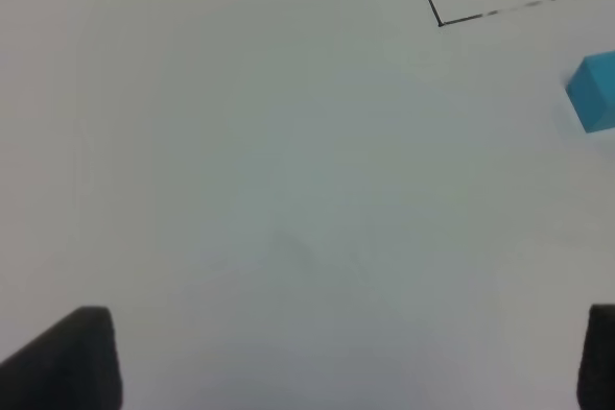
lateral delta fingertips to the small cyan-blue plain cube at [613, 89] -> Right: 17.5 cm.
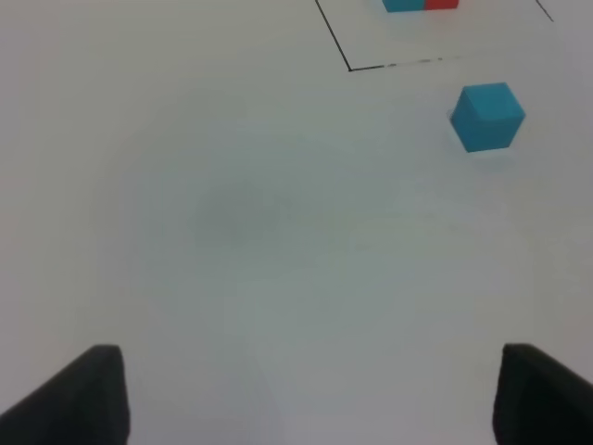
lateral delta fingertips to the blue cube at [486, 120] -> Right: 14.4 cm.
